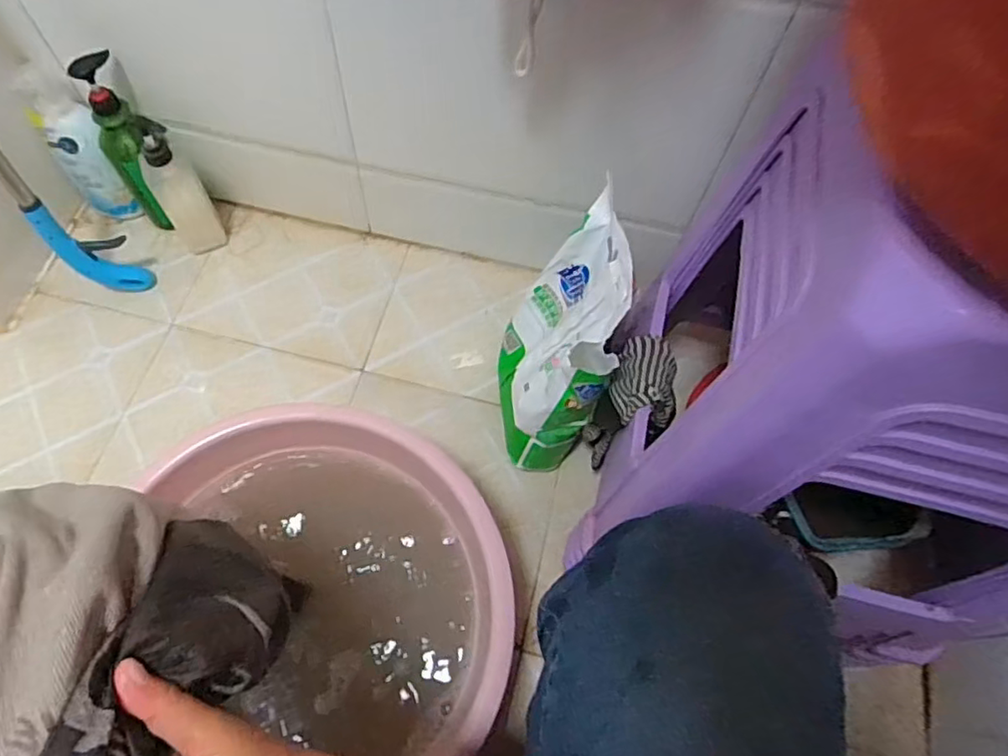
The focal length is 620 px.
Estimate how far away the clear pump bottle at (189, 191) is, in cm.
89.9
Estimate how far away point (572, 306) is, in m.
0.664
